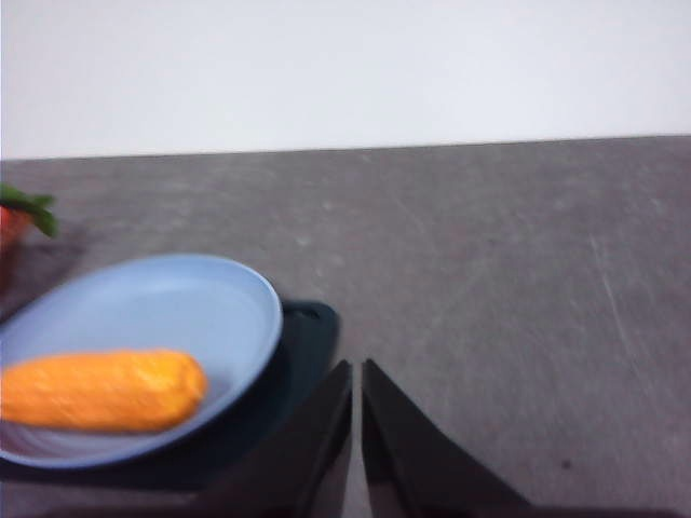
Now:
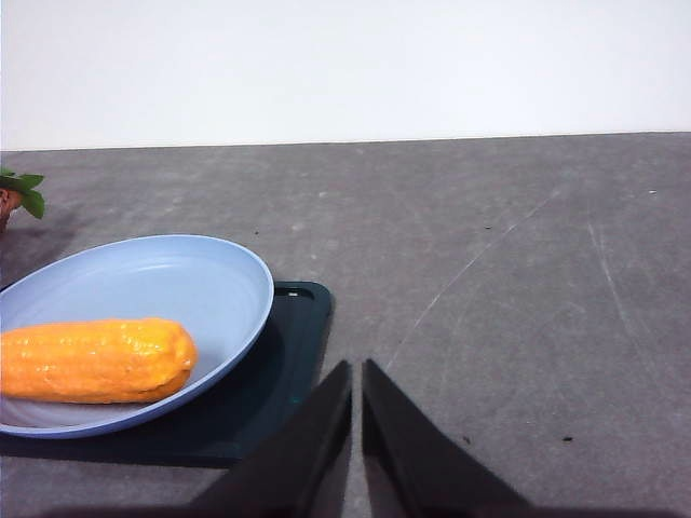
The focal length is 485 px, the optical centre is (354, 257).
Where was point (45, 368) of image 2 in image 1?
[61, 400]
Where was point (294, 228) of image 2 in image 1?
[300, 242]
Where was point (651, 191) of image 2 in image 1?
[655, 201]
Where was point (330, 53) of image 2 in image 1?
[334, 61]
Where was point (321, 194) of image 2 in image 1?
[327, 206]
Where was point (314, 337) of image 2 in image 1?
[320, 359]
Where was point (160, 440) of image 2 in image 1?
[173, 467]
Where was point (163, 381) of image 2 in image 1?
[175, 411]
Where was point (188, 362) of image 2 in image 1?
[198, 391]
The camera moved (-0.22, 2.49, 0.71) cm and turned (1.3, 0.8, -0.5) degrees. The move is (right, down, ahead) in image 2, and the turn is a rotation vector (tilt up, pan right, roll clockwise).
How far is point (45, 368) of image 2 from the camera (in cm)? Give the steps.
In image 1: (61, 400)
Lens distortion: small
Corrected for the turn = (61, 400) rotated by (-1.3, -0.8, 0.5) degrees = (48, 411)
Shift in y = 411 - 368 = 43 px
Pixels from centre = 411 - 257 = 154 px
Depth = (focal length · move down - pixels from centre · move ahead) / shift = (485 · 2.49 - 154 · 0.71) / 43 = (1207.65 - 109.34) / 43 = 1098.31 / 43 = 25.5 cm
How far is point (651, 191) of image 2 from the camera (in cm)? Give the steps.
In image 1: (655, 201)
Lens distortion: small
Corrected for the turn = (655, 201) rotated by (-1.3, -0.8, 0.5) degrees = (645, 215)
Shift in y = 215 - 191 = 24 px
Pixels from centre = 215 - 257 = -42 px
Depth = (focal length · move down - pixels from centre · move ahead) / shift = (485 · 2.49 - (-42) · 0.71) / 24 = (1207.65 - (-29.82)) / 24 = 1237.47 / 24 = 51.6 cm
